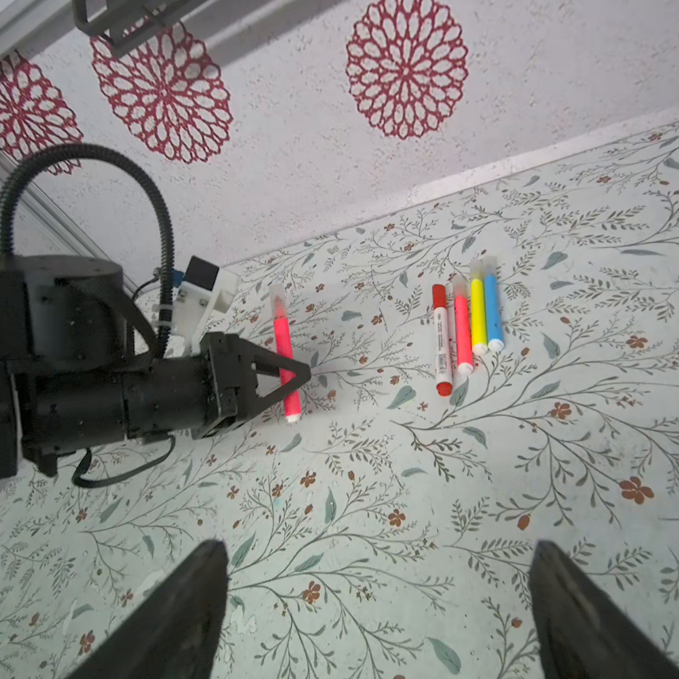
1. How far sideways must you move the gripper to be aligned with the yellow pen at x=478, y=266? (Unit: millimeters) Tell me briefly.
It comes to 124 mm to the right.
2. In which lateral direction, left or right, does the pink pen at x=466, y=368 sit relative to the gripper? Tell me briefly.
Easy: right.
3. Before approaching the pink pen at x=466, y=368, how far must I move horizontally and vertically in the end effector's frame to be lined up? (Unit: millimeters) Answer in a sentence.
It's 90 mm to the right and 110 mm down in the gripper's frame.
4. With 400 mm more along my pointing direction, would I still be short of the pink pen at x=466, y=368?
No.
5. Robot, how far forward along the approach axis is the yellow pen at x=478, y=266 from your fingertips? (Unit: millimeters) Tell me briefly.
Roughly 395 mm.
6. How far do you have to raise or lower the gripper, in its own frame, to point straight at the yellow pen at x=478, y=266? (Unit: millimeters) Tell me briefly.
Move 50 mm down.
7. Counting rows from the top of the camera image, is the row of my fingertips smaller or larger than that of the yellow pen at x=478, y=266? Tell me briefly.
The row number is larger for the fingertips.
